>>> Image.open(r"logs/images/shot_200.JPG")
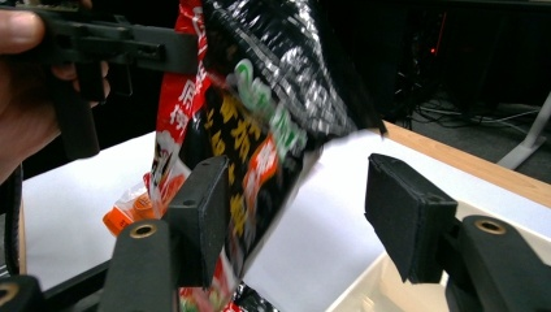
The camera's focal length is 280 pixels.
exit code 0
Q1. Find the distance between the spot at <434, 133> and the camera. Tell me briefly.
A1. That's 162 cm.

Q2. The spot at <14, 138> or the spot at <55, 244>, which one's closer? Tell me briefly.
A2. The spot at <14, 138> sits closer.

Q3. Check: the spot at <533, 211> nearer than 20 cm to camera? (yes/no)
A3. No.

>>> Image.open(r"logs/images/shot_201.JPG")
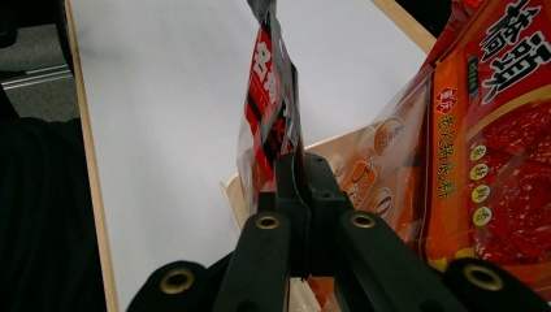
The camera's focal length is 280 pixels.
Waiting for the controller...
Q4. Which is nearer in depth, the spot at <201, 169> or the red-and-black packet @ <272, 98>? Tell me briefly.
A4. It's the red-and-black packet @ <272, 98>.

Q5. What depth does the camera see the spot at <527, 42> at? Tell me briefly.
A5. About 14 cm from the camera.

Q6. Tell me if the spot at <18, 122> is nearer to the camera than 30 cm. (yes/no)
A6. No.

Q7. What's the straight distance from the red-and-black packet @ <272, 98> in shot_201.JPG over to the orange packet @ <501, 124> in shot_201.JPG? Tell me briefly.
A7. Around 11 cm.

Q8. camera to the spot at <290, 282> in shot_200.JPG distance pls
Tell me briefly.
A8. Close to 28 cm.

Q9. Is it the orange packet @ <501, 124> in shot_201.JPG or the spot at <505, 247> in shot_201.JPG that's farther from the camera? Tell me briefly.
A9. That would be the orange packet @ <501, 124> in shot_201.JPG.

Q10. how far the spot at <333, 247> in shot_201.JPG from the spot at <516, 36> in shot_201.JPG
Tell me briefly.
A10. Just about 16 cm.

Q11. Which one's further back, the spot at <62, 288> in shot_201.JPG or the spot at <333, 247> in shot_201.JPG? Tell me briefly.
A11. Farther: the spot at <62, 288> in shot_201.JPG

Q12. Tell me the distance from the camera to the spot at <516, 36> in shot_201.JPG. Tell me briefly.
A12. The spot at <516, 36> in shot_201.JPG sits about 15 cm away.

